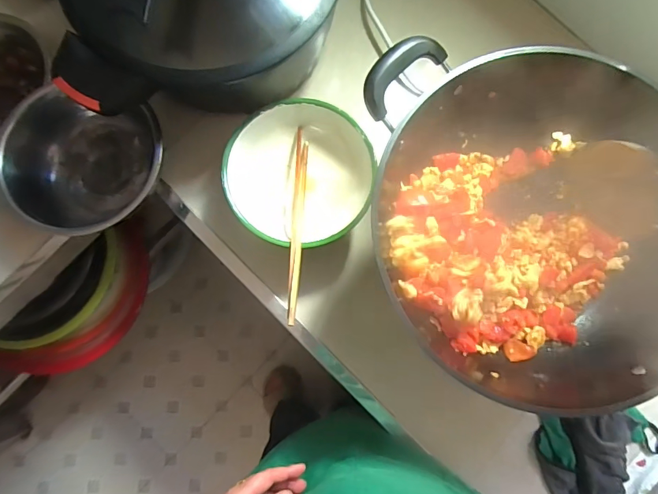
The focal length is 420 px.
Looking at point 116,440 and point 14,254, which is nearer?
point 14,254

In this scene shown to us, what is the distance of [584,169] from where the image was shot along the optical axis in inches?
18.74

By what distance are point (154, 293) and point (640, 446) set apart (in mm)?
1157

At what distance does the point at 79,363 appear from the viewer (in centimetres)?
87.9

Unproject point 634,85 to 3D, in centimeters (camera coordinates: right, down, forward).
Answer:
(30.6, -16.2, 41.1)

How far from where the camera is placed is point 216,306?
126.3cm

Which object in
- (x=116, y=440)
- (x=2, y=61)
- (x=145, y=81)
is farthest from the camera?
(x=116, y=440)

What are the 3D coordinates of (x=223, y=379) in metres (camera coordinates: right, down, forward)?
(-0.309, 0.387, 1.242)

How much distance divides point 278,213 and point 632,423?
52.9 centimetres

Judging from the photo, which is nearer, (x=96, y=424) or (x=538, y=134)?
(x=538, y=134)

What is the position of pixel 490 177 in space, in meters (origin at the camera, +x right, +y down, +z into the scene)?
(0.192, -0.082, 0.491)

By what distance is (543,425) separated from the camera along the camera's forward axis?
0.54 m

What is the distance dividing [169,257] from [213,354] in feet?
1.03

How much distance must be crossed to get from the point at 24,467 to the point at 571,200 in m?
1.54

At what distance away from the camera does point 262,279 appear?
0.58m

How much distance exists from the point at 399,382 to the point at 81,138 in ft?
1.93

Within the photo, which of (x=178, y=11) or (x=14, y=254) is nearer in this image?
(x=178, y=11)

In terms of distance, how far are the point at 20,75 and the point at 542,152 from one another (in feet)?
2.33

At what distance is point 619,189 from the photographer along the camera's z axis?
461 millimetres

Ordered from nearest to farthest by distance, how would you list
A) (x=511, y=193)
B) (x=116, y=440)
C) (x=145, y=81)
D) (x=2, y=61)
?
1. (x=145, y=81)
2. (x=511, y=193)
3. (x=2, y=61)
4. (x=116, y=440)

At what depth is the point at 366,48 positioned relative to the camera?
613 mm

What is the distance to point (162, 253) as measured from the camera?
122.1cm

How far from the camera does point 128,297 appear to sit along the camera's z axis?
918mm
